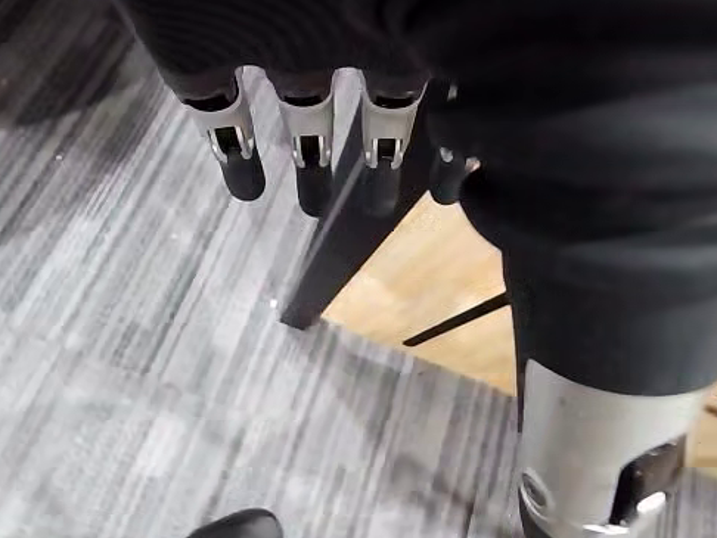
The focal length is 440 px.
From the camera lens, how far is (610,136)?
54 millimetres

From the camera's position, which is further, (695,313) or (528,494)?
(528,494)

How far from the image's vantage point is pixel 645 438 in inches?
3.77

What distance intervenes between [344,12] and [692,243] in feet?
0.19

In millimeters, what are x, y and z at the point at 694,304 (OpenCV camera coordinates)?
(54, 6, 71)

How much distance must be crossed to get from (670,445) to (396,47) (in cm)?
10.3

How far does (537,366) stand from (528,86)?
0.218 feet

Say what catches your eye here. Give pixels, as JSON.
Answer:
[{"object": "floor", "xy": [52, 317]}]

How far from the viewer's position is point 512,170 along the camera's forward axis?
2.59 inches

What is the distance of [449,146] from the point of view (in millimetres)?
73

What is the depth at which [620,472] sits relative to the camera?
105 millimetres

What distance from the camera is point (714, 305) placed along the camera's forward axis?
2.83 inches

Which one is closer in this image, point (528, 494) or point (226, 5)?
point (226, 5)

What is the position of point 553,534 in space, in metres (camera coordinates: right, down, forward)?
(0.064, 0.087, 0.138)

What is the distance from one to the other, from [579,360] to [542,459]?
0.05 meters

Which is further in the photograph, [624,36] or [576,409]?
[576,409]

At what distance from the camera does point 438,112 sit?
70 mm

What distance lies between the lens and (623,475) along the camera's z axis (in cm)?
10.5
